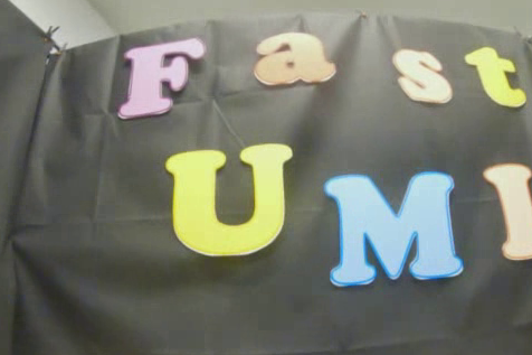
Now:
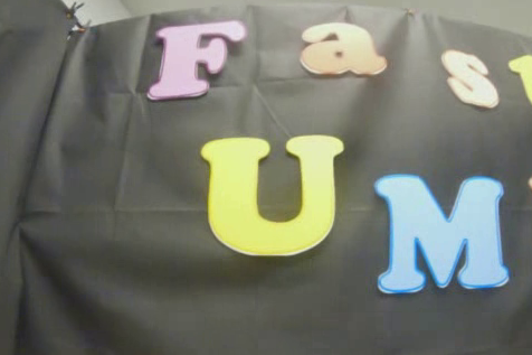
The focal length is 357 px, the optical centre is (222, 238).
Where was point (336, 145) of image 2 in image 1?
[286, 151]
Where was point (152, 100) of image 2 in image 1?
[122, 119]
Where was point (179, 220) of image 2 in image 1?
[149, 227]
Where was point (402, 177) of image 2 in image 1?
[351, 177]
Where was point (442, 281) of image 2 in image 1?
[393, 273]
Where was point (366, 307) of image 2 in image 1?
[320, 299]
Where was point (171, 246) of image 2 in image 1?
[143, 251]
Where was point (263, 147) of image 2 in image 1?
[219, 158]
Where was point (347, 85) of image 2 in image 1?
[298, 93]
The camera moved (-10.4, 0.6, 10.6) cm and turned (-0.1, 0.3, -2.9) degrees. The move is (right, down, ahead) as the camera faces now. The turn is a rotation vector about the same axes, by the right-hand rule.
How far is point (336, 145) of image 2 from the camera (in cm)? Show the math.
Same point in image 1: (286, 151)
Lens distortion: too large to triangulate
Depth by eye ≈ 87.7 cm
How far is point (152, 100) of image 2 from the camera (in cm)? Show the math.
Same point in image 1: (122, 119)
Lens distortion: too large to triangulate
Depth by eye ≈ 101.5 cm
